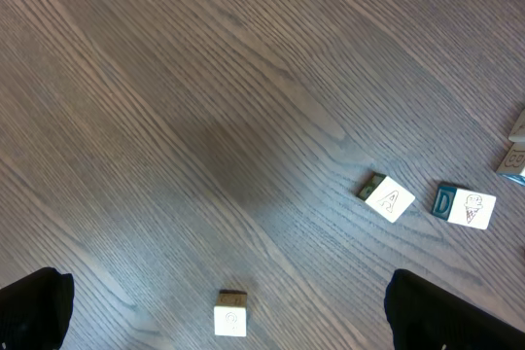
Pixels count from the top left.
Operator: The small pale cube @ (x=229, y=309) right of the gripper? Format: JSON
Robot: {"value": true}
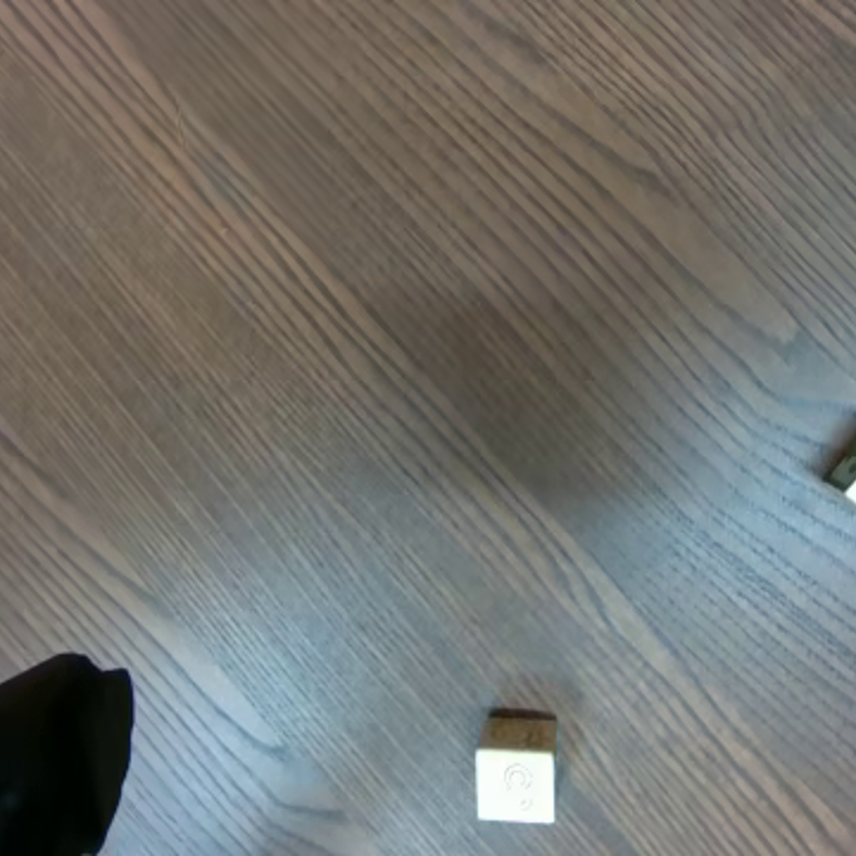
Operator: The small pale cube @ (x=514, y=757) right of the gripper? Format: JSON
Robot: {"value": true}
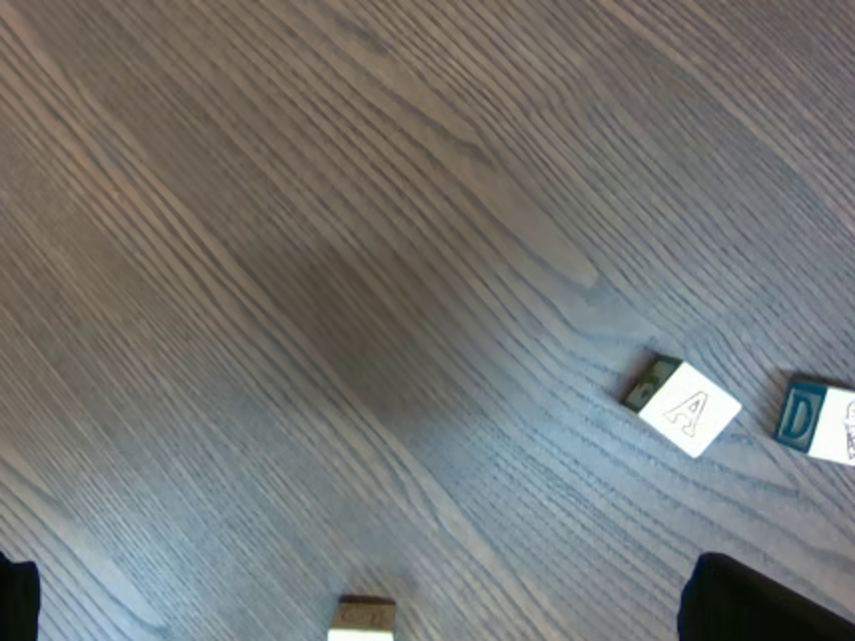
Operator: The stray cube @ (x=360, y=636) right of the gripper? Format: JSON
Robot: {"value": true}
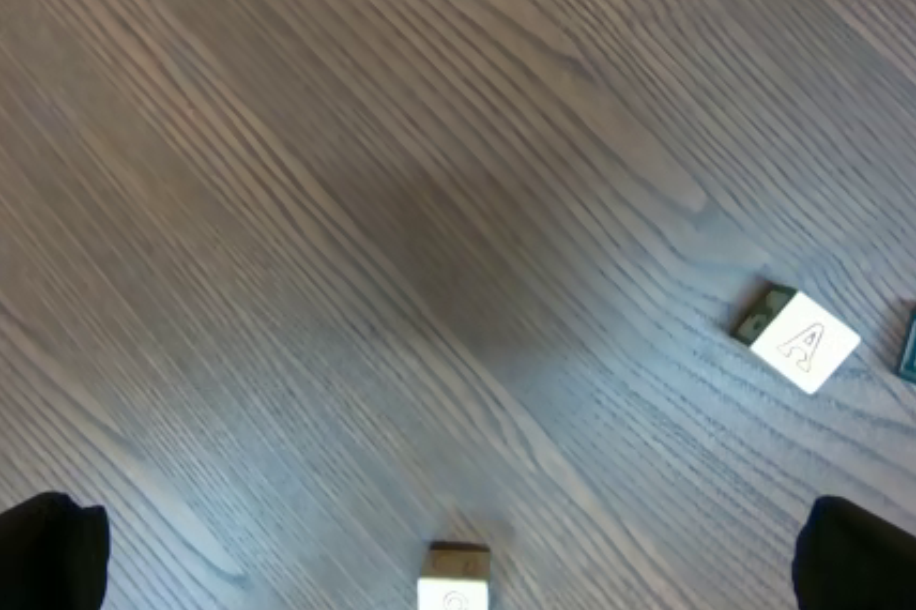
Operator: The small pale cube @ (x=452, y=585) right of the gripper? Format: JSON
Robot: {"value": true}
